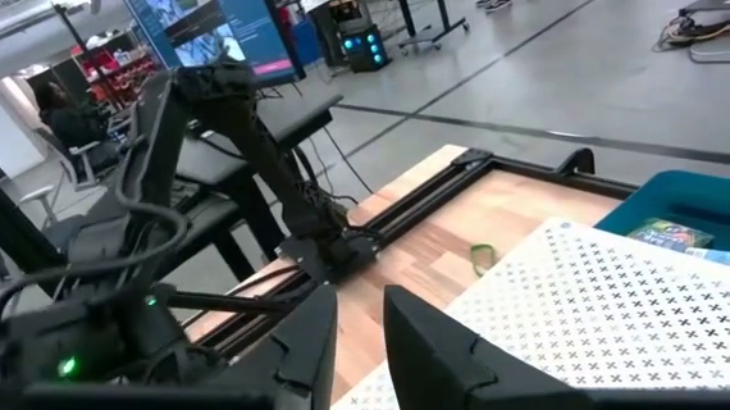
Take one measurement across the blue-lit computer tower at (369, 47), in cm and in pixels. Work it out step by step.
True size: about 47.0 cm
Opposite edges: (347, 56), (382, 43)
Size in the image = sqrt((382 - 347)^2 + (56 - 43)^2) = 37 px
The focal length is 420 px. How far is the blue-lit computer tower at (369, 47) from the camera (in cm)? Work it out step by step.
Depth = focal length * true size / size in the image = 420 * 47.0 / 37 = 533.5 cm
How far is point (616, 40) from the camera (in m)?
3.261
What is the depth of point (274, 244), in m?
1.172
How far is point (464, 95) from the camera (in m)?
3.556
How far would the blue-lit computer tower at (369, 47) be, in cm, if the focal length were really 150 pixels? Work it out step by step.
Depth = focal length * true size / size in the image = 150 * 47.0 / 37 = 190.5 cm
